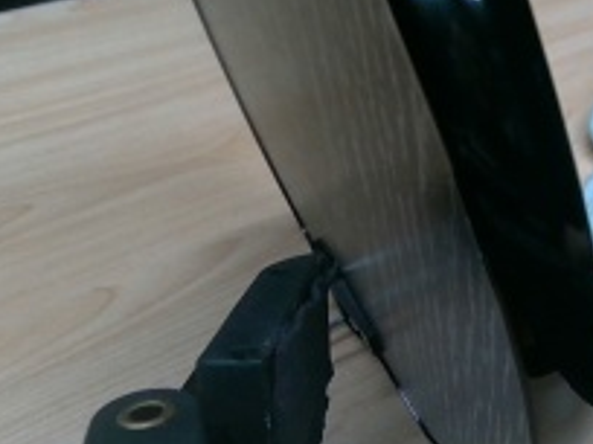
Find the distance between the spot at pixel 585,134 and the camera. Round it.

0.29 meters.

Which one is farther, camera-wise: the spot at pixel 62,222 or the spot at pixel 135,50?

The spot at pixel 135,50.

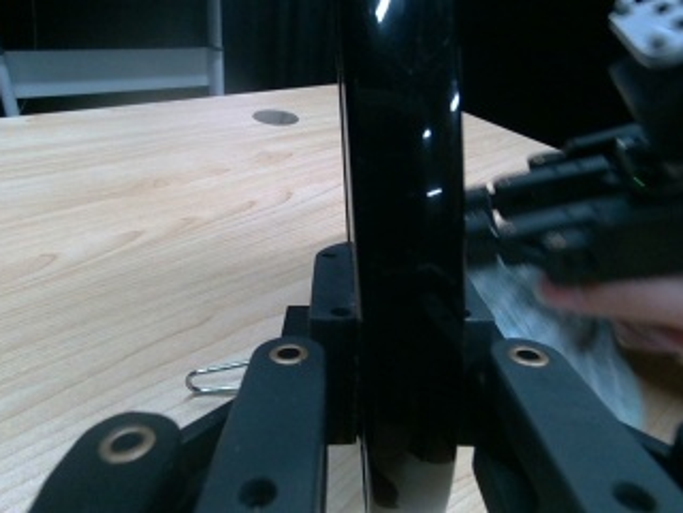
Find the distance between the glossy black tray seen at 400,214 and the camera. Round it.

0.07 meters.

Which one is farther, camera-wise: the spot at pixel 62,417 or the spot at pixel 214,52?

The spot at pixel 214,52.

